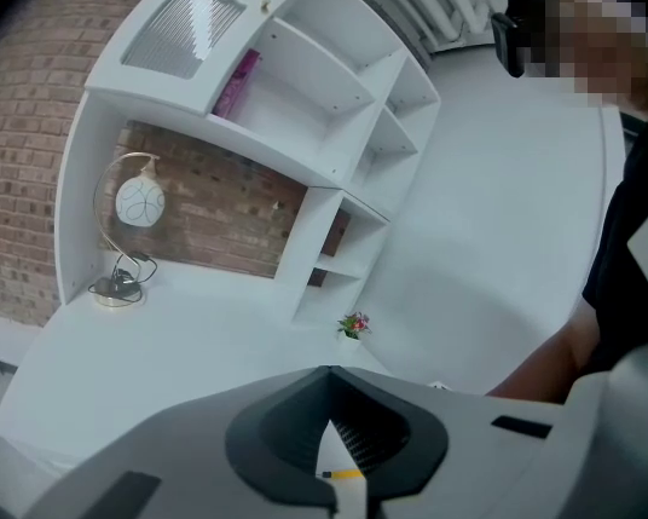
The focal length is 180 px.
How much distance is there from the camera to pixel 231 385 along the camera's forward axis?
0.32 meters

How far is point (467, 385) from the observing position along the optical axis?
49.6 centimetres

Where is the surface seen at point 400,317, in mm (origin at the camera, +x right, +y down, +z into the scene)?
(364, 272, 794)

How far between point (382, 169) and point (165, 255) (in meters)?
1.00

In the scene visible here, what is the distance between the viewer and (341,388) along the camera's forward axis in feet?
0.28

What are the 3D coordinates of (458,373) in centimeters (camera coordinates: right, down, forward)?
(53.3, 44.0, 53.6)

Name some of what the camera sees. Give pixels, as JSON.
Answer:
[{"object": "screwdriver", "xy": [347, 474]}]

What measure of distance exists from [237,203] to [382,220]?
582 mm

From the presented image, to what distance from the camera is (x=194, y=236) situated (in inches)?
24.80

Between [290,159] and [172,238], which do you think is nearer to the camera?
[290,159]

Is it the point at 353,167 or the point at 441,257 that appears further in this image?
the point at 441,257

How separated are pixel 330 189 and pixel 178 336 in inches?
24.68

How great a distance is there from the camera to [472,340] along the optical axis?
539 millimetres

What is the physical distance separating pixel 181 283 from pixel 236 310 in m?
0.23

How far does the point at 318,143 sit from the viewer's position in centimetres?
68.6

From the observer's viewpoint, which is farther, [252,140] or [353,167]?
[353,167]

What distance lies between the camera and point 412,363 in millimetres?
691

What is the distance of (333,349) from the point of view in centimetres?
60.4
